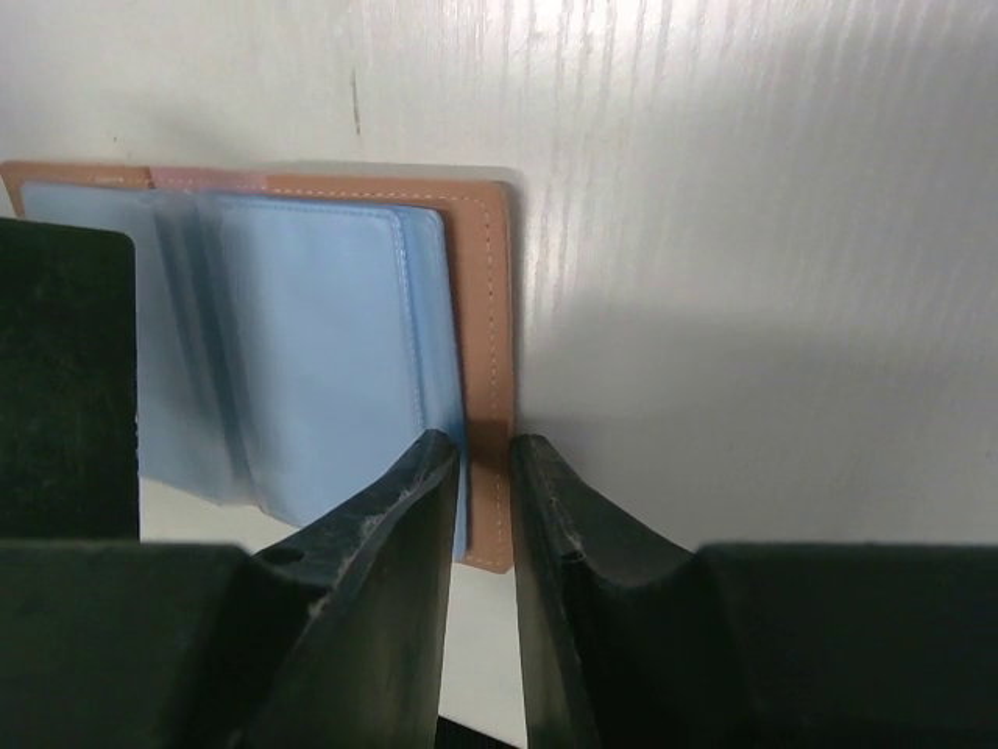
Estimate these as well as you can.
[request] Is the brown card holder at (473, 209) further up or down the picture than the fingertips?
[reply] up
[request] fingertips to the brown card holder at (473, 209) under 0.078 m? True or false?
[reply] true
